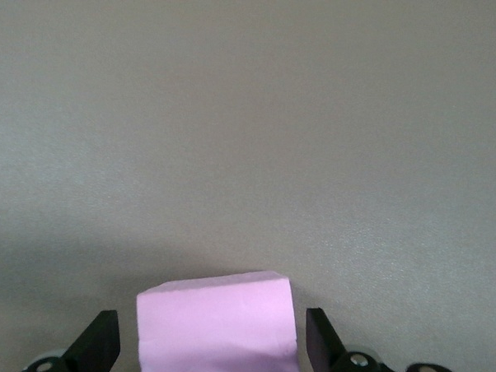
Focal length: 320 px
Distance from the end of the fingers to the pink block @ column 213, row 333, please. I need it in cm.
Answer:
4.5
